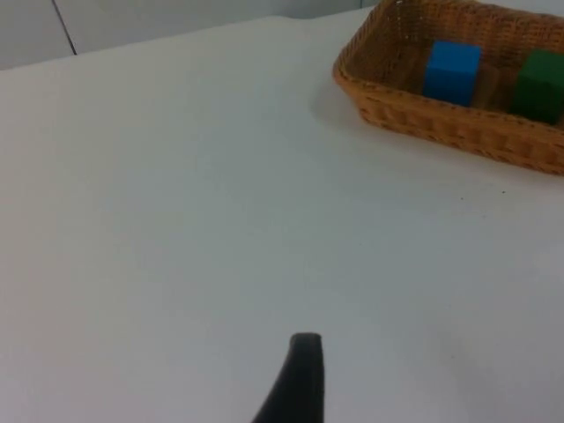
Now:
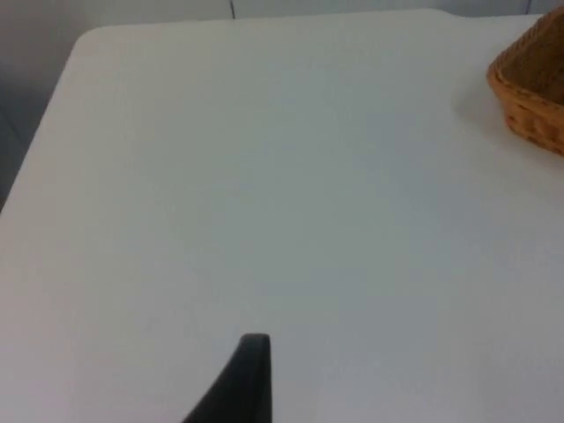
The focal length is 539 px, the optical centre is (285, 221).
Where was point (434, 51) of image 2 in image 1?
[283, 57]
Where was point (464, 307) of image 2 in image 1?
[357, 299]
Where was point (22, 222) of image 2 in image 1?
out of view
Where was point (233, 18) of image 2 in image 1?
[75, 54]
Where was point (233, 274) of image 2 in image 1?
[123, 322]
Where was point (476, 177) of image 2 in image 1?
[344, 171]
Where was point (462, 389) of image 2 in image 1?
[369, 379]
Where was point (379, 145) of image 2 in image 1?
[248, 158]
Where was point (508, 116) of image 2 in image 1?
[361, 109]
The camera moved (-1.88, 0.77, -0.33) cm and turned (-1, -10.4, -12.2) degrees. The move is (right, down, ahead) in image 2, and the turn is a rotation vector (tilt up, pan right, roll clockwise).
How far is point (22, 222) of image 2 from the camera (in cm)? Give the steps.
Same point in image 1: out of view, so can't triangulate
Estimated depth: about 52.4 cm
